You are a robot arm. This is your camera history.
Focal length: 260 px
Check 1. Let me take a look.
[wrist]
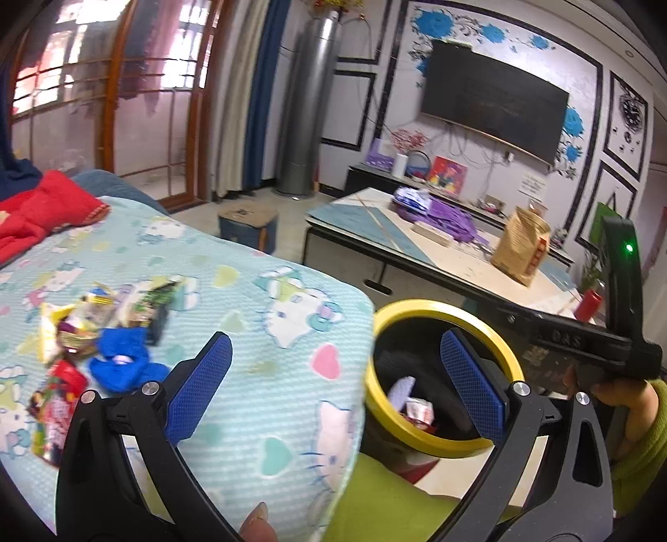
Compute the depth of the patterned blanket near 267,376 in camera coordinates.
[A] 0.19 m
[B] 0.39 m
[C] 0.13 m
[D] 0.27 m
A
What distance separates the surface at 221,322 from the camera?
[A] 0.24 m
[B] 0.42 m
A
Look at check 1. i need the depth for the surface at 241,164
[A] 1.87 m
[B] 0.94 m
A
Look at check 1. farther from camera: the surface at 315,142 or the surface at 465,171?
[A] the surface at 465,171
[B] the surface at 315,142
B
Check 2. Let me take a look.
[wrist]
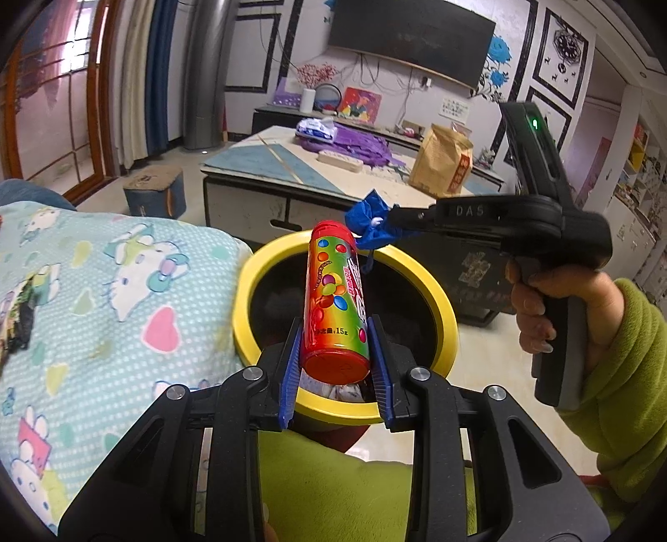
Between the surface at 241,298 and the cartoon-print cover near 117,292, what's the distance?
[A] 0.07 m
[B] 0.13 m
B
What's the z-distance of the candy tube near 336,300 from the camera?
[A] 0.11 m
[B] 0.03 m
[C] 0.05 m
A
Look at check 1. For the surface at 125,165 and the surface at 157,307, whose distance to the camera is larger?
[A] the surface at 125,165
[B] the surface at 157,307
A
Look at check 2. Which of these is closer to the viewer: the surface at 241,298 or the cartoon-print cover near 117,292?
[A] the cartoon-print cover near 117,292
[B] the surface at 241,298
A
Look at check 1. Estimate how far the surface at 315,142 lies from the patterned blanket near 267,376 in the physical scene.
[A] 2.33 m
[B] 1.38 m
A
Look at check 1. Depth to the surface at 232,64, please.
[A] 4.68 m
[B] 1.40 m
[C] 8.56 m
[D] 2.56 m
B
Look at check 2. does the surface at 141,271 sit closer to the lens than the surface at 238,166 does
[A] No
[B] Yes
B
